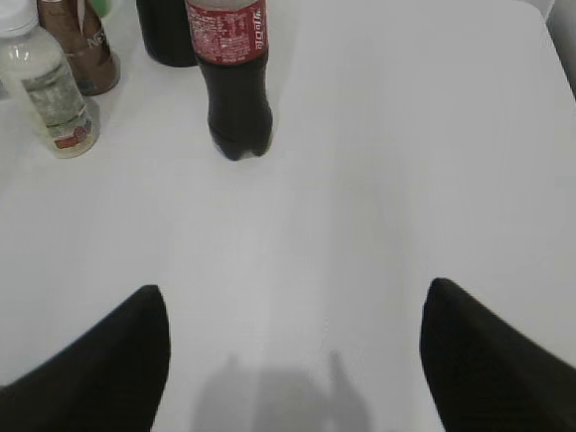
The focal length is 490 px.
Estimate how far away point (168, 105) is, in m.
0.498
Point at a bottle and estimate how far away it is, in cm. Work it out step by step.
Position in the image: (30, 64)
Endpoints: (8, 91), (65, 58)
Size in pixels = sqrt((65 - 8)**2 + (91 - 58)**2) = 66 px
Real size ~ 5.0 cm
Distance from the camera = focal length * real size / size in pixels = 490 * 5.0 / 66 = 37.1 cm
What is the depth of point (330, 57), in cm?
54.3
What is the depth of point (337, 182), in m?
0.443
